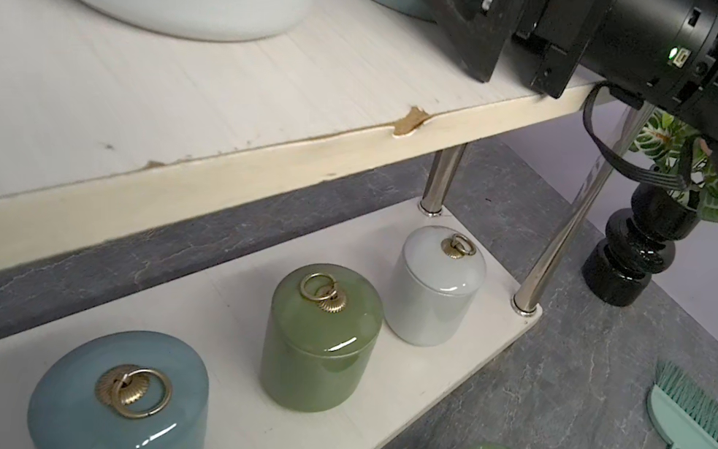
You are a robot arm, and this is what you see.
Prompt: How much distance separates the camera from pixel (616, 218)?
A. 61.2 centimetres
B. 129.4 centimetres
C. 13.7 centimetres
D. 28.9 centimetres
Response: A. 61.2 centimetres

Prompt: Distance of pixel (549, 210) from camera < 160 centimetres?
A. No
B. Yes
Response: B. Yes

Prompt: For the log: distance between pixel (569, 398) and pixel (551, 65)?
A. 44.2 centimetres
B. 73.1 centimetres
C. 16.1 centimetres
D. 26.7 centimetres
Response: A. 44.2 centimetres

